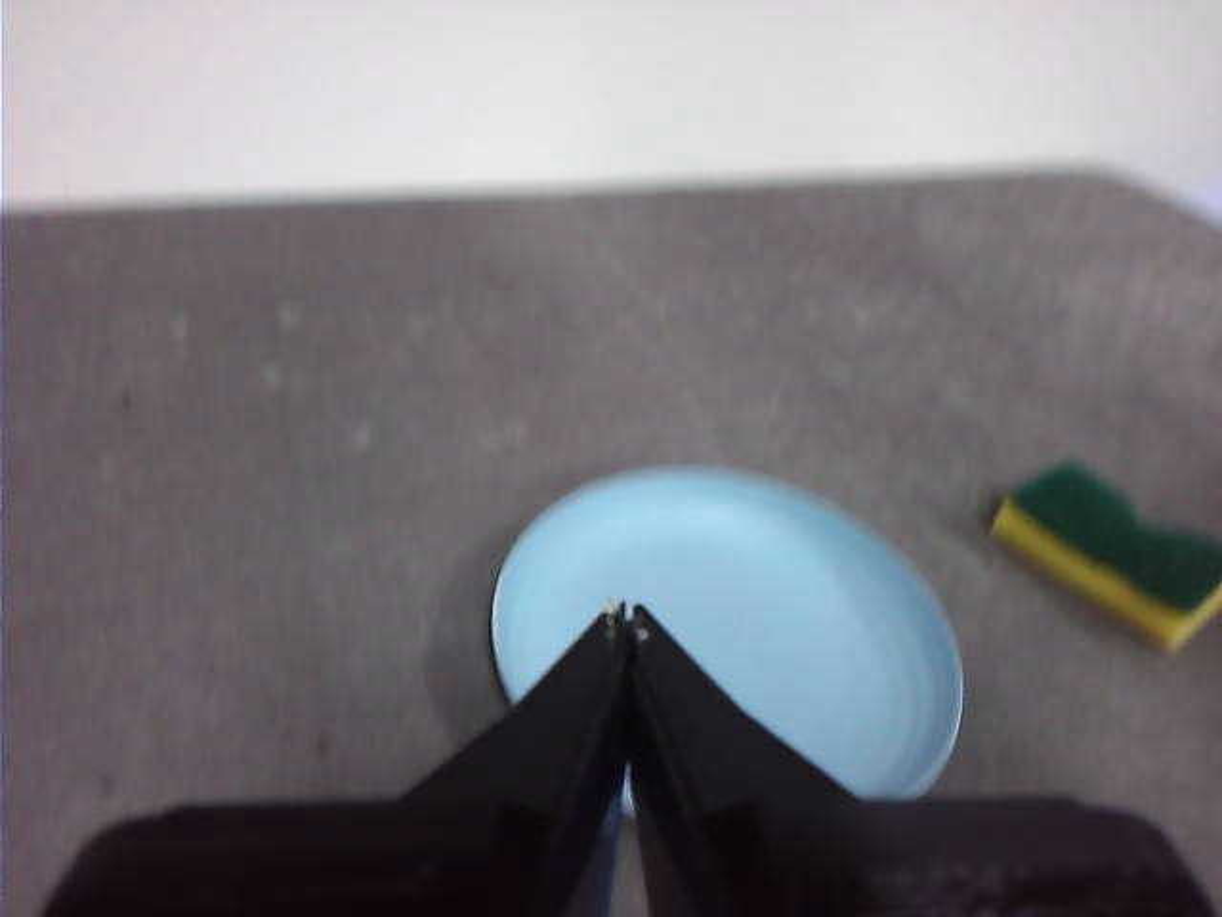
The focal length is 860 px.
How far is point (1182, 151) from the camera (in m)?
1.106
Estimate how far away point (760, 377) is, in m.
0.590
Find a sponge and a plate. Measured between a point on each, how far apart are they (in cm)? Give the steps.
Sponge: pixel (1156, 577), depth: about 43.6 cm
Plate: pixel (787, 600), depth: about 42.3 cm
Difference across the image: about 18.6 cm
Depth difference = 43.6 - 42.3 = 1.3 cm
Distance = sqrt(difference across the image^2 + depth difference^2) = sqrt(18.6^2 + 1.3^2) = 18.6 cm
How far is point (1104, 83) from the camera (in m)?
0.985
